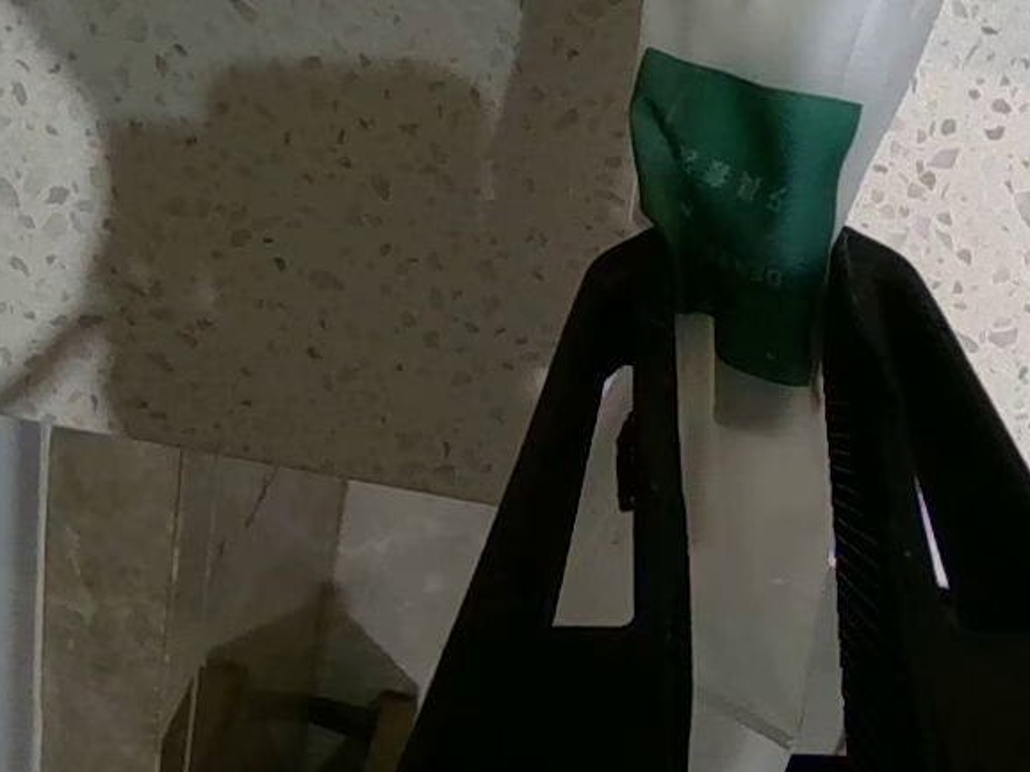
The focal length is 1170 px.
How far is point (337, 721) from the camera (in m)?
1.397
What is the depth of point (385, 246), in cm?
23.4
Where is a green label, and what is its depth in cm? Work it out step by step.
Location: (742, 147)
Endpoints: (641, 202), (830, 237)
Span in the image = sqrt((830 - 641)^2 + (237 - 202)^2) = 192 px
Actual span ≈ 2.1 cm
Distance = focal length * actual span / span in the image = 1170 * 2.1 / 192 = 12.8 cm
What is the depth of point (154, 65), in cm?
21.7
